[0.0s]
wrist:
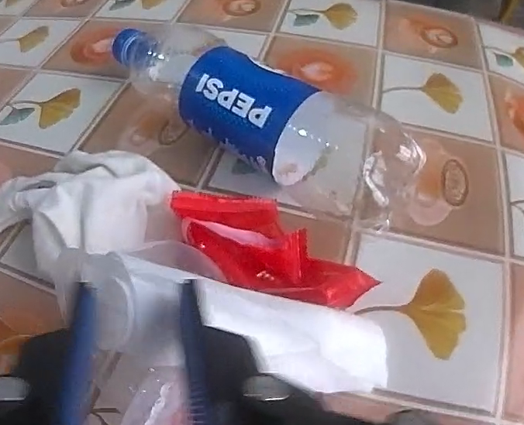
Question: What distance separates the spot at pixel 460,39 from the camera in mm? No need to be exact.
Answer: 391 mm

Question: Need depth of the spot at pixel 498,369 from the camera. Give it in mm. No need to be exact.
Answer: 200 mm

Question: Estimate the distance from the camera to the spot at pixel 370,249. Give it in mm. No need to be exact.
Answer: 246 mm

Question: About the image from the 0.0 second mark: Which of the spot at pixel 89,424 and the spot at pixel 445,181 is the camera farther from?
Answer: the spot at pixel 445,181

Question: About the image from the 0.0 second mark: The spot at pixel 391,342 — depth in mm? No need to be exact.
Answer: 211 mm

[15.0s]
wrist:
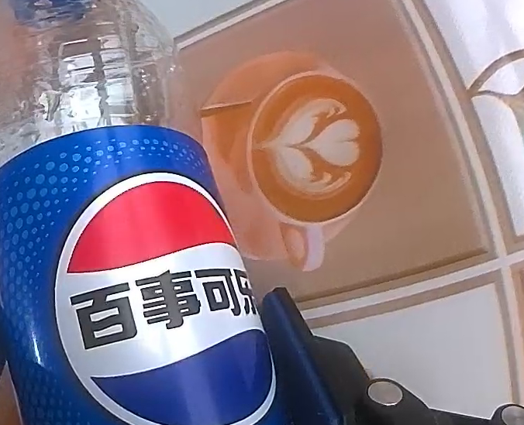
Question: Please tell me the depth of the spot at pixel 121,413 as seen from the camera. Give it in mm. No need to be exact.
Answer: 83 mm

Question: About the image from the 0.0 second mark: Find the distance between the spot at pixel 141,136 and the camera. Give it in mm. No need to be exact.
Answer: 303 mm

